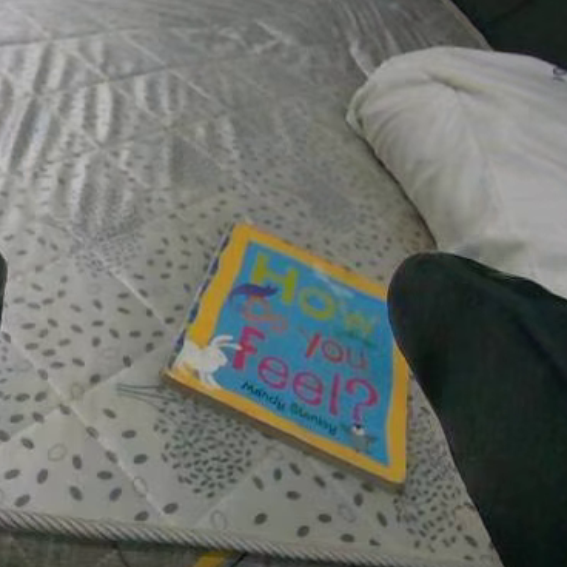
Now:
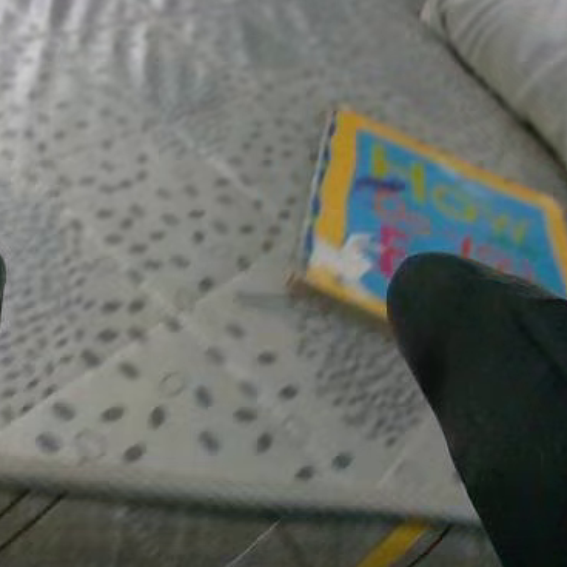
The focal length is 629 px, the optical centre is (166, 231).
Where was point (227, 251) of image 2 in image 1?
[116, 353]
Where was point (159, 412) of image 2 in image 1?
[44, 472]
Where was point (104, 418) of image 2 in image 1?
[5, 476]
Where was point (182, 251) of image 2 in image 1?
[81, 354]
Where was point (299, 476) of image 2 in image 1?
[137, 518]
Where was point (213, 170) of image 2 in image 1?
[119, 285]
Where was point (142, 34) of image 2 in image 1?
[84, 165]
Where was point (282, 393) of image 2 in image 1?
[136, 460]
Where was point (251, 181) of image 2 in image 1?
[149, 292]
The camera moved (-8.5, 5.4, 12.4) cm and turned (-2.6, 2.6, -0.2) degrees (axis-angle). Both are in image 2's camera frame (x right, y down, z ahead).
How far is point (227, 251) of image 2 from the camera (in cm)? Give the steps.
In image 1: (116, 353)
Lens distortion: small
Without the rotation = (116, 353) rotated by (2.6, -2.6, 0.2) degrees = (87, 324)
Disparity in x = 87 − 227 = -140 px
Pixels from centre = 87 − 166 = -79 px
Depth = (focal length × move right − pixels from centre × move ahead) ÷ disparity = (629 × (-8.5) − (-79) × 12.4) ÷ (-140) = (-5346.5 − (-979.6)) ÷ (-140) = -4366.9 ÷ (-140) = 31.2 cm
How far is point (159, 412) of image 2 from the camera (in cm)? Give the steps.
In image 1: (44, 472)
Lens distortion: small
Without the rotation = (44, 472) rotated by (2.6, -2.6, 0.2) degrees = (16, 442)
Disparity in x = 16 − 159 = -143 px
Pixels from centre = 16 − 166 = -150 px
Depth = (focal length × move right − pixels from centre × move ahead) ÷ disparity = (629 × (-8.5) − (-150) × 12.4) ÷ (-143) = (-5346.5 − (-1860)) ÷ (-143) = -3486.5 ÷ (-143) = 24.4 cm
